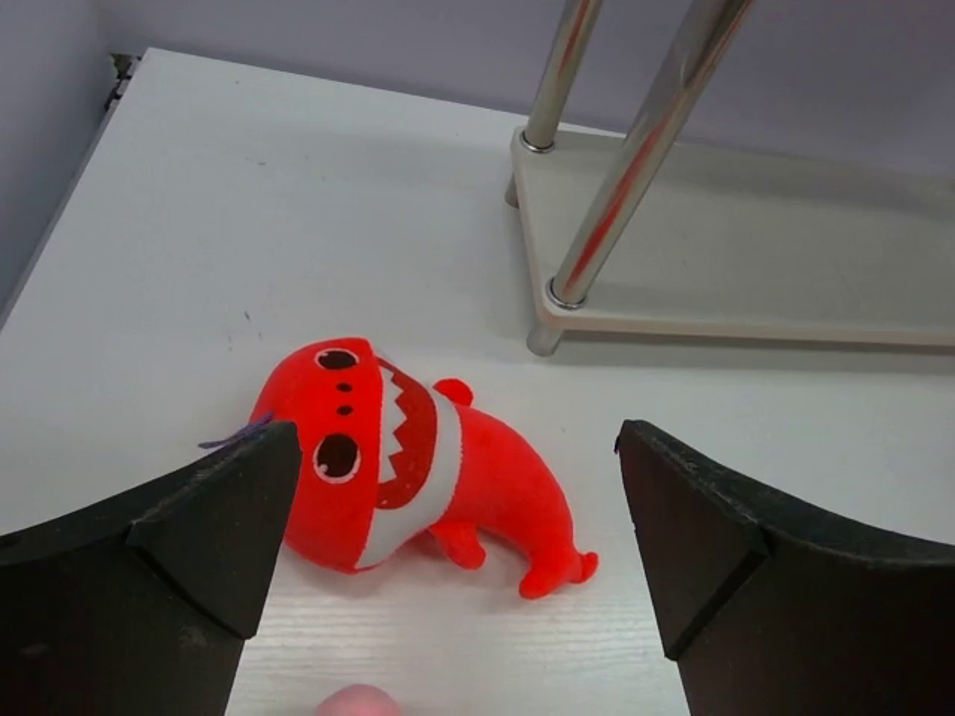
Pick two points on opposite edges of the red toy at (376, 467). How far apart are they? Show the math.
Actual size ≈ 22.2 cm
Endpoints: (252, 413), (597, 563)
Apparent size = √((597 − 252)² + (563 − 413)²) = 376 px
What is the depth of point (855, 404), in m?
0.49
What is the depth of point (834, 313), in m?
0.45
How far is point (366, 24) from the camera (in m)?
0.53
